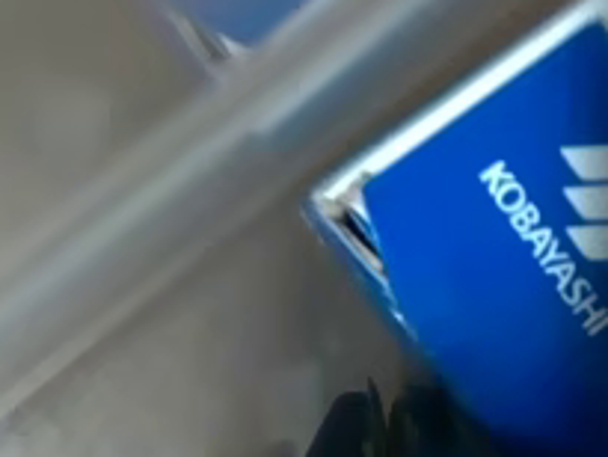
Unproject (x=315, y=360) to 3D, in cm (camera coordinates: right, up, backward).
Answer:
(0.2, -1.6, -11.9)

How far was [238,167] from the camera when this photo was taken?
119mm

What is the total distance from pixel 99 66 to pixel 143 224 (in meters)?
0.020

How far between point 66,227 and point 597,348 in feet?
0.207

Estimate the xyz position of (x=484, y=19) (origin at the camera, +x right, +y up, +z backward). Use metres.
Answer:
(0.023, 0.027, -0.121)

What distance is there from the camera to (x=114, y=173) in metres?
0.118

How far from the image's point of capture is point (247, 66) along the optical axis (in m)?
0.119

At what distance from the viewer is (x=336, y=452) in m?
0.080

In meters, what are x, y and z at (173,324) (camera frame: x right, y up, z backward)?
(-0.015, -0.011, -0.118)

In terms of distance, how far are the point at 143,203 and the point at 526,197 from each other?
0.049 meters

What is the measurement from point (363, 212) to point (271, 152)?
28 millimetres

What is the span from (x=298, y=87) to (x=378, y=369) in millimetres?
36

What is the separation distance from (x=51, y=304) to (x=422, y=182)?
0.050 metres

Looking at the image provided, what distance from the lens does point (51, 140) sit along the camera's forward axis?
0.118 m

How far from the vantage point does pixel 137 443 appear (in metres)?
0.118

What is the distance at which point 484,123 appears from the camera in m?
0.090

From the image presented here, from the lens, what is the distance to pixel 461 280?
9.2cm

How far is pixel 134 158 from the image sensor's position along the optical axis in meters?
0.118
